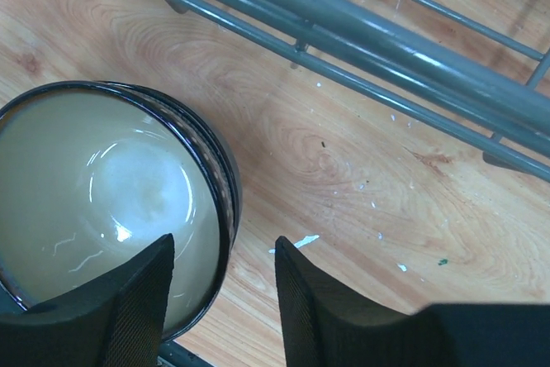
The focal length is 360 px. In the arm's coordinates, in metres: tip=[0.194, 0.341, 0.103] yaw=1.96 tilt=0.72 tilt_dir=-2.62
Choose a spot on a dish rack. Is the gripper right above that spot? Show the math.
Dish rack: pixel (543, 123)
Going straight down, the gripper lands at: (223, 243)
Gap right in the picture ≈ 0.072 m
Gap up in the picture ≈ 0.047 m
Picture right, in the arm's axes = (cos(yaw), sin(yaw)) = (cos(1.96), sin(1.96)) = (-0.379, 0.925)
Picture up, in the arm's axes = (-sin(yaw), cos(yaw)) = (-0.925, -0.379)
Move = gap right × picture right + gap up × picture up = 0.072 × (-0.379, 0.925) + 0.047 × (-0.925, -0.379) = (-0.071, 0.049) m
Goal = tip + move = (0.194, 0.341) + (-0.071, 0.049) = (0.123, 0.390) m
Length of the move = √((-0.071)² + 0.049²) = 0.086 m
Lined up (within 0.02 m)? 0.086 ≥ 0.02, so no
